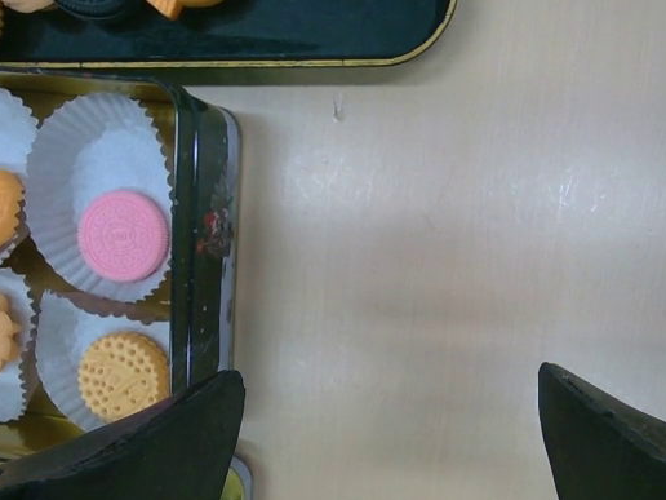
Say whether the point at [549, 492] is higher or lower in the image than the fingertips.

lower

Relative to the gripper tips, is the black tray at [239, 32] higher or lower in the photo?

higher

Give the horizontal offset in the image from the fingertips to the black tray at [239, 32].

left 7.2 cm

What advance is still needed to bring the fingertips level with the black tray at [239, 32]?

around 17.1 cm

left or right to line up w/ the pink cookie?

left

